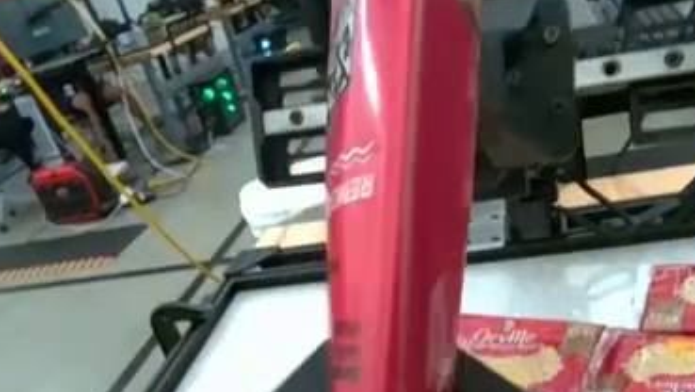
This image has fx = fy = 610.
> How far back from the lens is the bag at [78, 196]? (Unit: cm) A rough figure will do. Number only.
414
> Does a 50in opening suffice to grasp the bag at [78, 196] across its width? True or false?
True
